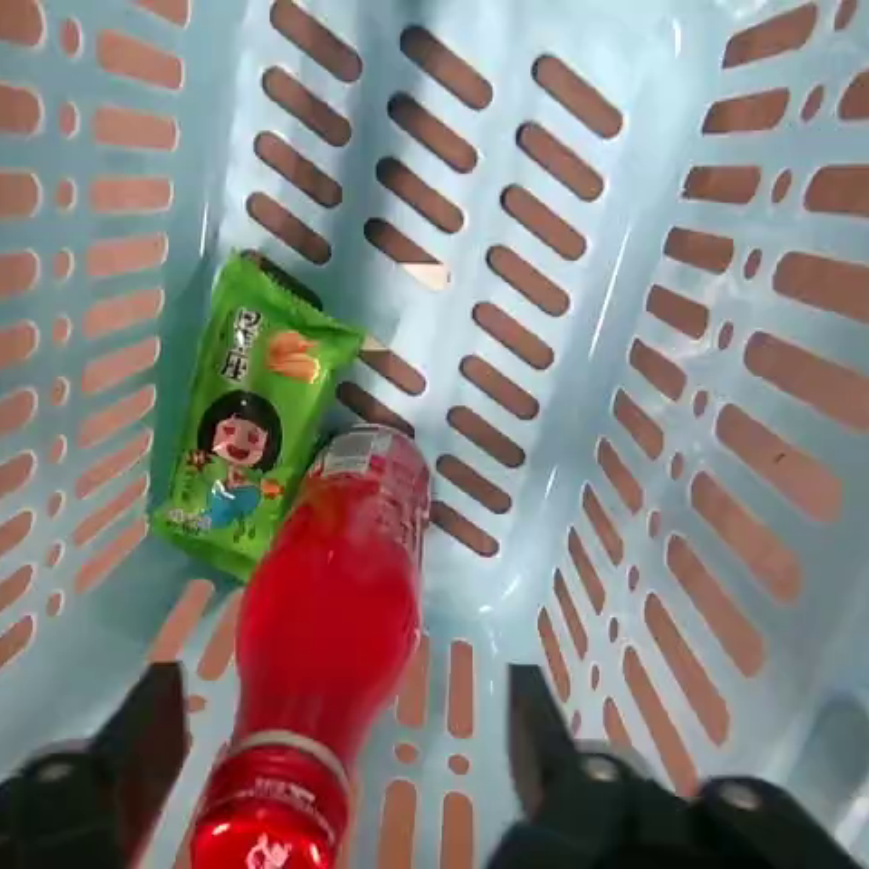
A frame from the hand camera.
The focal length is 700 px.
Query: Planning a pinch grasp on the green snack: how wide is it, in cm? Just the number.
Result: 5.0
